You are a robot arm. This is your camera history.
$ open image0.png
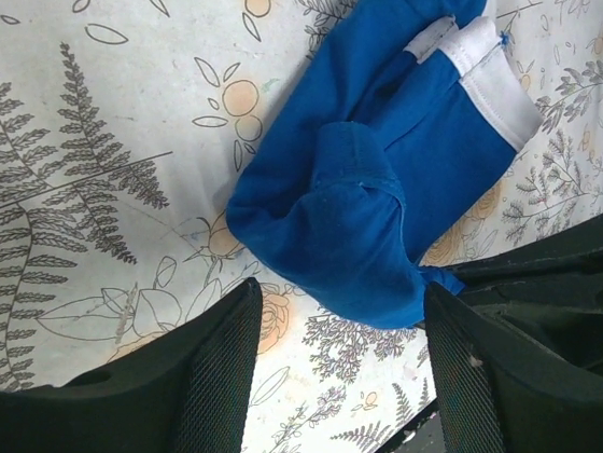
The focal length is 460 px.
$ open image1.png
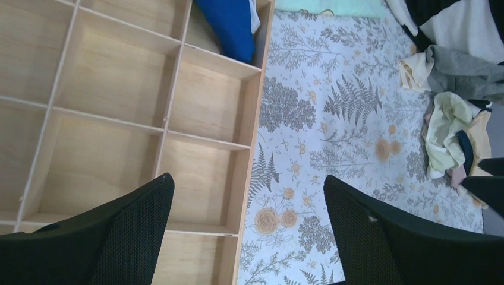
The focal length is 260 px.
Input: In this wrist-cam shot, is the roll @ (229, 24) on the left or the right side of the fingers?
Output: To grasp the roll @ (229, 24), the jaws have to slide left.
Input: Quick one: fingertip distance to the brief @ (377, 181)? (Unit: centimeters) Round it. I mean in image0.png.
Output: Measured from the fingertips, the brief @ (377, 181) is 4 cm away.
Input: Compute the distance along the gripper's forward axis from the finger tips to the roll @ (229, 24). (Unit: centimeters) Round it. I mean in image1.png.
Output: The approach-axis offset between the TCP and the roll @ (229, 24) is 24 cm.
